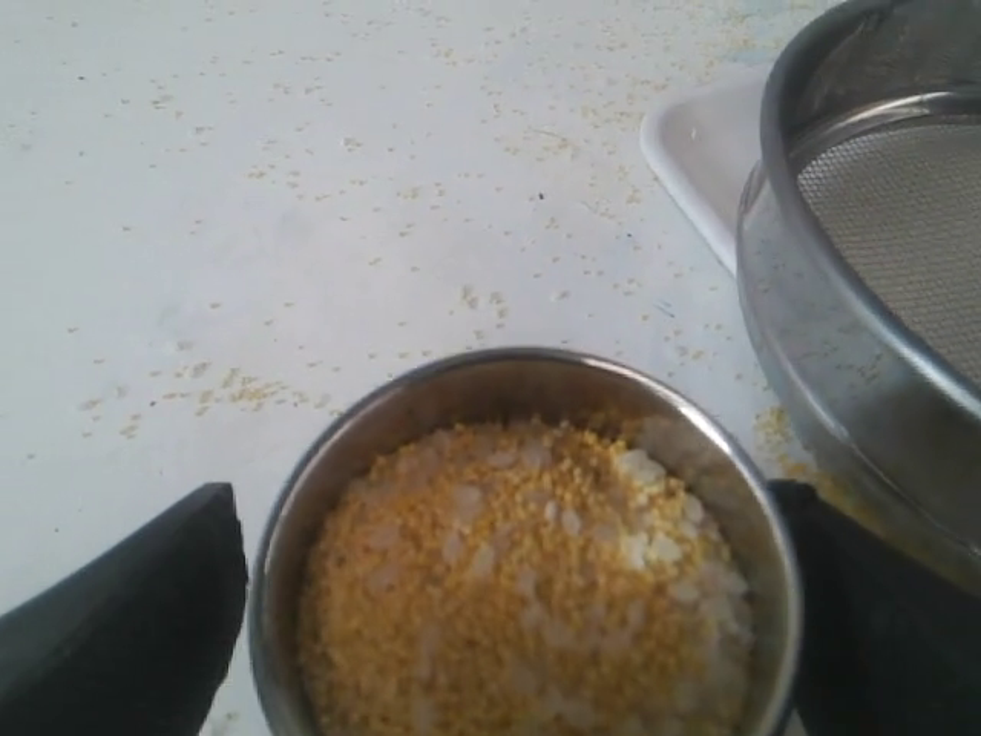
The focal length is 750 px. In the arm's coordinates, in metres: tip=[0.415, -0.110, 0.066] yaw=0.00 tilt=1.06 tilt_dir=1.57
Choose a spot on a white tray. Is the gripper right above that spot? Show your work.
White tray: pixel (699, 134)
Spot straight below the gripper: (499, 535)
Gap right in the image: about 0.074 m
Gap up in the image: about 0.178 m
Image right, in the arm's axes = (cos(yaw), sin(yaw)) = (cos(0.00), sin(0.00)) = (1.000, 0.000)
Image up, in the arm's axes = (-sin(yaw), cos(yaw)) = (0.000, 1.000)
Move = gap right * image right + gap up * image up = 0.074 * (1.000, 0.000) + 0.178 * (0.000, 1.000) = (0.074, 0.178) m
New position = tip + move = (0.415, -0.110) + (0.074, 0.178) = (0.489, 0.068) m
Distance to move = sqrt(0.074^2 + 0.178^2) = 0.193 m
Lined up (within 0.02 m)? 0.193 >= 0.02, so no
